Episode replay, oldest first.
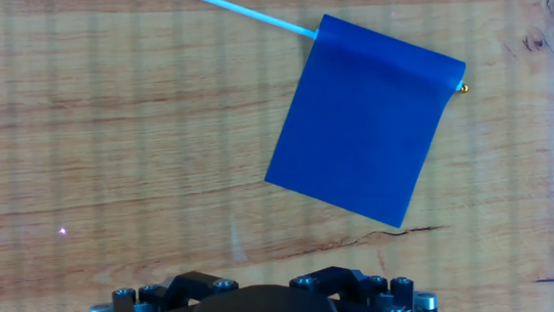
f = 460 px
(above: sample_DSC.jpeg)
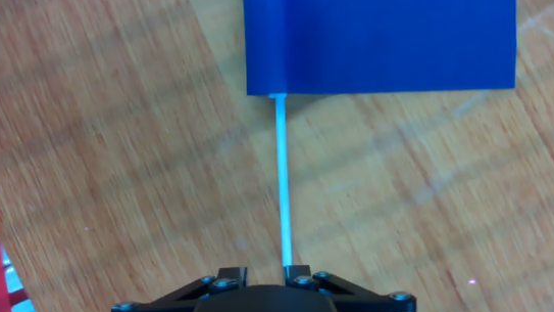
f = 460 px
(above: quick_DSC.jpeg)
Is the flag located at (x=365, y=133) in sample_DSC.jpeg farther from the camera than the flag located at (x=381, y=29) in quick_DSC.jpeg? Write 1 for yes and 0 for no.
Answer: 1
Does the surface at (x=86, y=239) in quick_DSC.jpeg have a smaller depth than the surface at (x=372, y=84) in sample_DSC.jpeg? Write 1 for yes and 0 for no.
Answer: 1
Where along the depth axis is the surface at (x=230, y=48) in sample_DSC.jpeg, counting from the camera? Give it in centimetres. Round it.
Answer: 44 cm
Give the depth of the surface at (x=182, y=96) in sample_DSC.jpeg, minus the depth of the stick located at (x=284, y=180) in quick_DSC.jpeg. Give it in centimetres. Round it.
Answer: 16 cm
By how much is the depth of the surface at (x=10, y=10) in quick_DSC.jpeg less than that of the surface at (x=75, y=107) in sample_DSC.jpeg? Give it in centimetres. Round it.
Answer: 17 cm
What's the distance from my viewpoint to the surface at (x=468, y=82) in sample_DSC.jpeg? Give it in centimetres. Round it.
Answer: 45 cm
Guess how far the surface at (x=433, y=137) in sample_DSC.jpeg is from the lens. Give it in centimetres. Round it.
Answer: 45 cm
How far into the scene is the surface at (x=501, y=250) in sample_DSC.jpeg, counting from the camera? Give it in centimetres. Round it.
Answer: 46 cm
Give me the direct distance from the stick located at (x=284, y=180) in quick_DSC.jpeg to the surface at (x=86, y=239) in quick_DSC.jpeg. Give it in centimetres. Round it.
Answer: 13 cm
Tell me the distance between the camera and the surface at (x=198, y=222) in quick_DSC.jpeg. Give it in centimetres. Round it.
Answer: 29 cm
